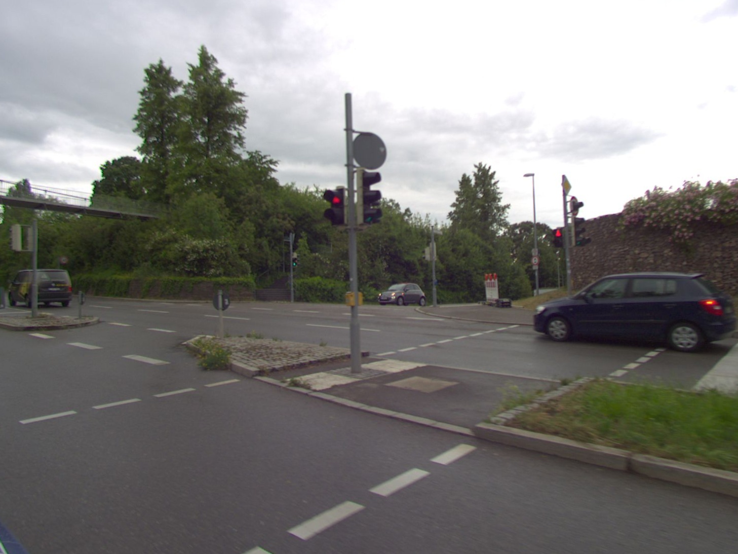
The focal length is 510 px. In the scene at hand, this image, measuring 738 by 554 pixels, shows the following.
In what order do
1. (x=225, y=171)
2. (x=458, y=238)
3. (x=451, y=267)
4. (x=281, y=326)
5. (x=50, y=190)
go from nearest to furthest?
(x=281, y=326) < (x=50, y=190) < (x=225, y=171) < (x=451, y=267) < (x=458, y=238)

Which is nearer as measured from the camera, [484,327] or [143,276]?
[484,327]

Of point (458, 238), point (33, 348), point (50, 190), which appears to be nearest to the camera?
point (33, 348)

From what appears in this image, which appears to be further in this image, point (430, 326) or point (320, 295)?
point (320, 295)

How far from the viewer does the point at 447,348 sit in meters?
10.5

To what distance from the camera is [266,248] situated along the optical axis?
124 ft

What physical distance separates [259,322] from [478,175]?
140 feet

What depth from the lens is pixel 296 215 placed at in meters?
42.3

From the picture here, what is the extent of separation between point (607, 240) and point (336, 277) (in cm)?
2124

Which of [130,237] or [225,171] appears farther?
[225,171]

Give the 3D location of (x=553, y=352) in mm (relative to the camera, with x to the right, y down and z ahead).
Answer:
(3513, 1399, 9517)

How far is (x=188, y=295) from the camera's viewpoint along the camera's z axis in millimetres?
31537

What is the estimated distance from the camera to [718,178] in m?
17.2

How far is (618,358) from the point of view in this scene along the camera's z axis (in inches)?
357

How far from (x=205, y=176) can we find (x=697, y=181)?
33.8 m

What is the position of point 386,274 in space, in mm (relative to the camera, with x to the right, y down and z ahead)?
(1404, -192, 39956)

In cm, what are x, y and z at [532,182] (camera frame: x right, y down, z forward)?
(1022, -572, 3112)

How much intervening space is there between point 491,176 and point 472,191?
2.74m

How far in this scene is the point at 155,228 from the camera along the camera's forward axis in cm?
3933

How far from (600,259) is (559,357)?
11424 millimetres

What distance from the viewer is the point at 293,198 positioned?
145ft

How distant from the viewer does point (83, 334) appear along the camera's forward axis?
14.2 meters

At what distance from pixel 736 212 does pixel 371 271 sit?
25632 millimetres
